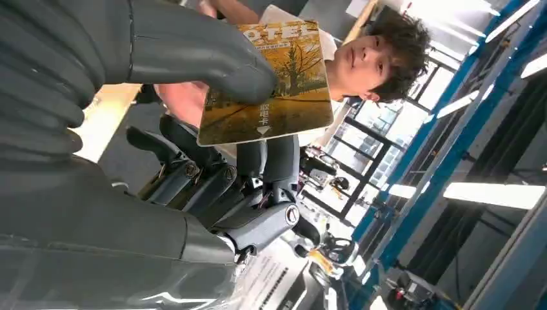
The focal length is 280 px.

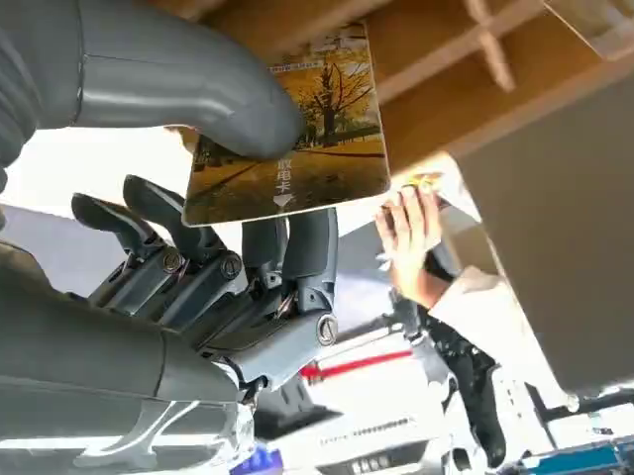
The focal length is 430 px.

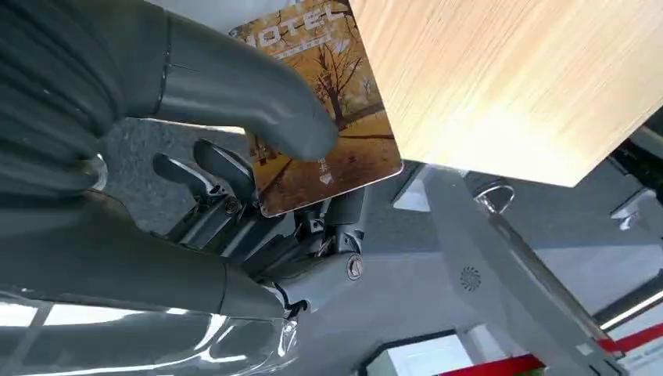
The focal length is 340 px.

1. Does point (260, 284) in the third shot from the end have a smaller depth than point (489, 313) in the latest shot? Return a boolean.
false
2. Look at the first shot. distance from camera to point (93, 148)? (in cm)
59 cm
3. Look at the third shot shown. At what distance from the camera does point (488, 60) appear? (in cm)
26 cm
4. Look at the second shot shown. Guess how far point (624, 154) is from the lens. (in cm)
25 cm
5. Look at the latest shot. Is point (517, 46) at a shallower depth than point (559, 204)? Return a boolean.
true
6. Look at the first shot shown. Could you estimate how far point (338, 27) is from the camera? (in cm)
283 cm
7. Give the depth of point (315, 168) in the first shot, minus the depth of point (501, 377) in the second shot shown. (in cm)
260 cm
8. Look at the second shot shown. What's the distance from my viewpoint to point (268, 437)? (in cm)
120 cm
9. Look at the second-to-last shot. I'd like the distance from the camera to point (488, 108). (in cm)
15 cm
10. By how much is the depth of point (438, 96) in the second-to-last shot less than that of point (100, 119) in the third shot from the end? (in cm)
40 cm
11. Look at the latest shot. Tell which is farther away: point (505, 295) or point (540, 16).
point (505, 295)
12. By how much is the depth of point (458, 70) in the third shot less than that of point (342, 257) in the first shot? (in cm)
172 cm
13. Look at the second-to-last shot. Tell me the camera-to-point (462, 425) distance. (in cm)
173 cm
